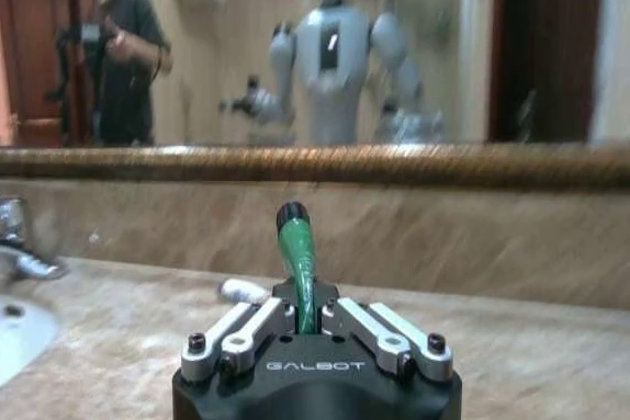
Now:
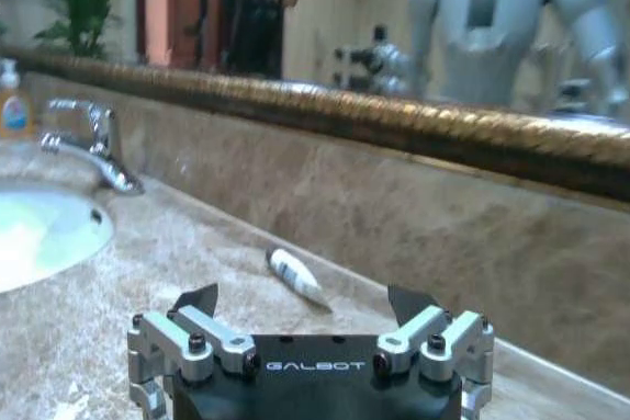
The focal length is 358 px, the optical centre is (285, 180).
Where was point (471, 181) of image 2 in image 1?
[358, 193]
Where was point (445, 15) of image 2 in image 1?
[302, 64]
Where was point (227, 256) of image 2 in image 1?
[183, 299]
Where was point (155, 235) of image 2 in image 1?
[107, 303]
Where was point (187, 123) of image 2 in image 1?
[109, 195]
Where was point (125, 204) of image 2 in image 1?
[55, 287]
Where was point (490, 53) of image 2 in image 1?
[338, 90]
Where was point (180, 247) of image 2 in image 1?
[137, 305]
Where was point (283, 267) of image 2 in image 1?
[235, 292]
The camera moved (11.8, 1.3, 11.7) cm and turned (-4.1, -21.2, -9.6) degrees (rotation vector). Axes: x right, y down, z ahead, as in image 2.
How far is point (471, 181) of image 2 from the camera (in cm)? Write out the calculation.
In image 1: (358, 193)
Lens distortion: small
Without the rotation = (358, 193) rotated by (4.1, 21.2, 9.6) degrees = (512, 194)
Parallax in x = 512 - 471 = 41 px
Pixels from centre = 512 - 285 = 227 px
Depth = (focal length * move right - pixels from centre * move ahead) / parallax = (358 * 11.8 - 227 * 11.7) / 41 = (4224.4 - 2655.9) / 41 = 1568.5 / 41 = 38.3 cm
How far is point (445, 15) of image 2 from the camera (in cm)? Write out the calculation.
In image 1: (302, 64)
Lens distortion: small, but non-square pixels can throw off triangulation
Estimated depth: about 114.6 cm
